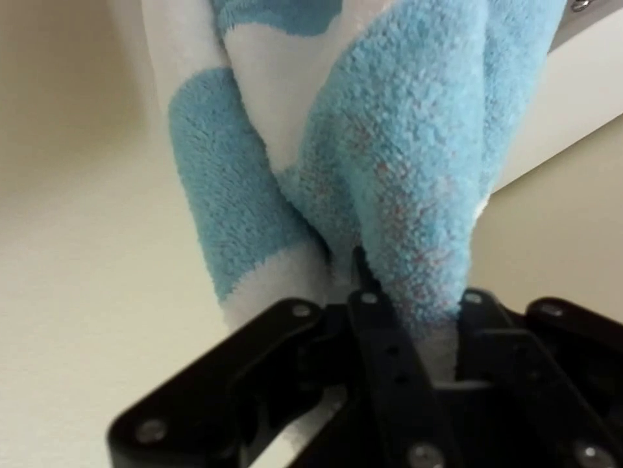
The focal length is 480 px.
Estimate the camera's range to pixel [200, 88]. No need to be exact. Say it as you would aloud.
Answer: Sixteen centimetres
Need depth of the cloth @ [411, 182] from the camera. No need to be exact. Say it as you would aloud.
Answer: Thirteen centimetres
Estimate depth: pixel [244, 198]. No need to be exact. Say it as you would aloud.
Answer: Sixteen centimetres
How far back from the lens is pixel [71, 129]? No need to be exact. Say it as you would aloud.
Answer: Fifty-seven centimetres
